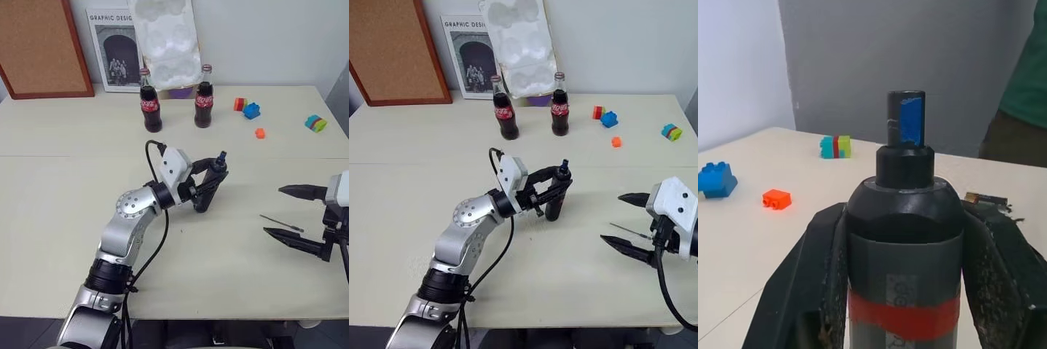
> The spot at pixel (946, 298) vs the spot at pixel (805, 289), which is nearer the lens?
spot at pixel (805, 289)
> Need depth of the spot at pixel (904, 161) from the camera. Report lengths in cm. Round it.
8
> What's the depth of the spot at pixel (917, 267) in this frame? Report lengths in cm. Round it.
8
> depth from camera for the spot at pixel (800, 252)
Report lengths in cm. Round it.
7
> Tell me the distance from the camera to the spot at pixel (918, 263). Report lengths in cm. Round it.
8
